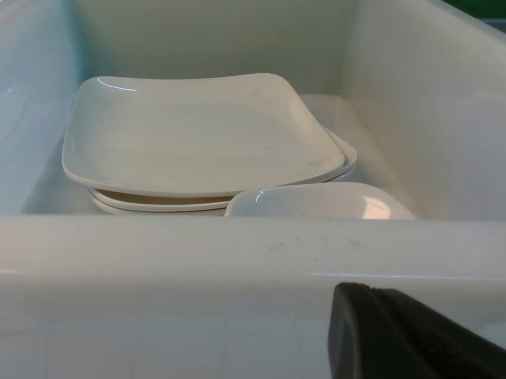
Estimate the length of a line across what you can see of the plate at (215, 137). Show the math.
Actual size: about 23.7 cm
Edge pixels: (64, 138), (327, 133)
Size in pixels = sqrt((327 - 64)^2 + (138 - 133)^2) = 263 px
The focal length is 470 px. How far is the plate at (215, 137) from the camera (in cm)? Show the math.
Distance = focal length * actual size / size in pixels = 470 * 23.7 / 263 = 42.4 cm
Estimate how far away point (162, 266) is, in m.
0.14
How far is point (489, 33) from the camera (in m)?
0.33
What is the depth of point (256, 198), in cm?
32.6
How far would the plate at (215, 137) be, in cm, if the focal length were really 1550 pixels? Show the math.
Distance = focal length * actual size / size in pixels = 1550 * 23.7 / 263 = 139.7 cm
